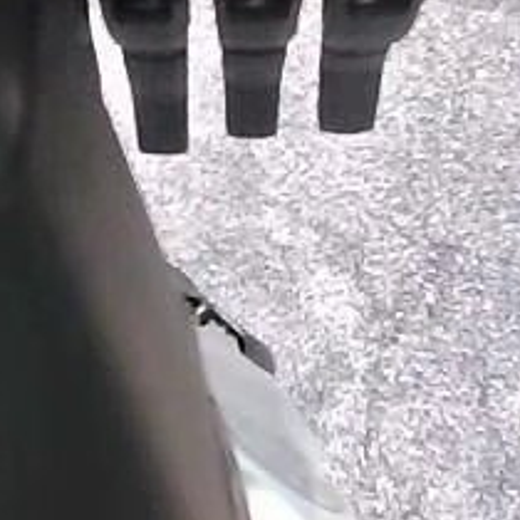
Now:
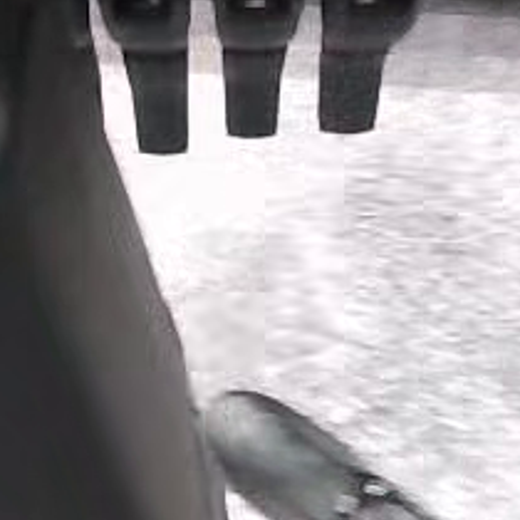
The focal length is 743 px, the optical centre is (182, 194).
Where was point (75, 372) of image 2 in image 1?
on the gripper
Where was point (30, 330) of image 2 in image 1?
on the gripper
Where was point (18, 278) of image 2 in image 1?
on the gripper
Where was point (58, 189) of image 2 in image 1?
on the gripper
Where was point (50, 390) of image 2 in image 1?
on the gripper
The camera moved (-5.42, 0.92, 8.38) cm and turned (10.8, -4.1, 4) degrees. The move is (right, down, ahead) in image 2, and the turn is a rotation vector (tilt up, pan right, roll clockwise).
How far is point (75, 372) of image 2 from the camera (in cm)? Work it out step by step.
In image 1: it moves with the camera, so can't triangulate
Estimated depth ≈ 6.2 cm
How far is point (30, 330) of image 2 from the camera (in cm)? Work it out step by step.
In image 1: it moves with the camera, so can't triangulate
Estimated depth ≈ 5.8 cm
